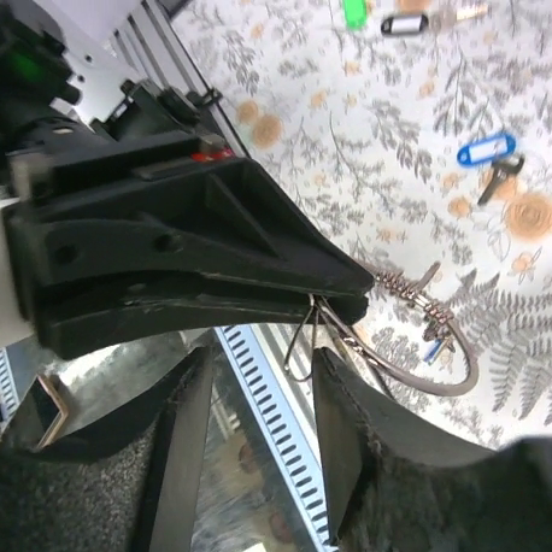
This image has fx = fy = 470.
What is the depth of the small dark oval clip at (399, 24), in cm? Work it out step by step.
True size ≈ 4.7 cm
Edges: (381, 26), (428, 23)
Apparent size = √((428 − 381)² + (26 − 23)²) = 47 px
Distance = focal length × true size / apparent size = 470 × 4.7 / 47 = 47.0 cm
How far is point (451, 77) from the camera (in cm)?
44.5
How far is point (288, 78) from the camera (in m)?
0.534
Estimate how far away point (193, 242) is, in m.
0.164
